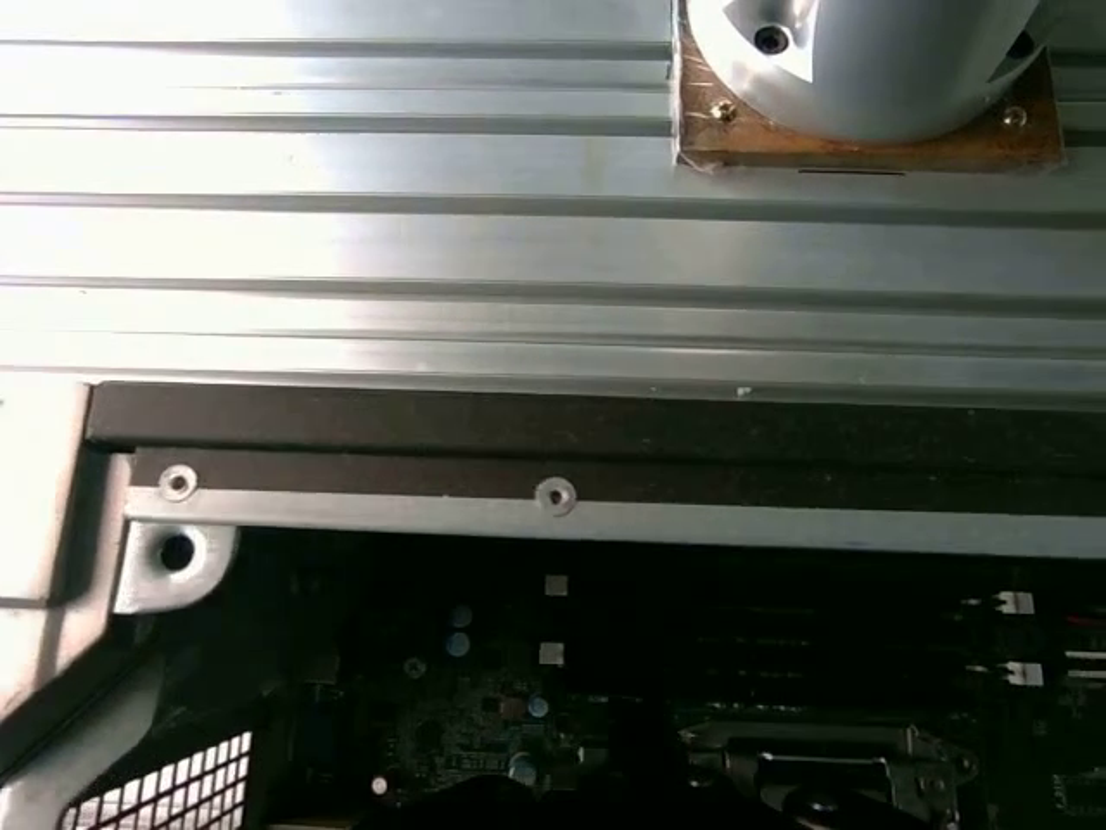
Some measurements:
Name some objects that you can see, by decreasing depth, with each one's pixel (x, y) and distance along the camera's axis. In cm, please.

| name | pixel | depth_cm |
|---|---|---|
| brown wooden mounting plate | [716, 128] | 28.5 |
| black computer motherboard | [970, 692] | 21.6 |

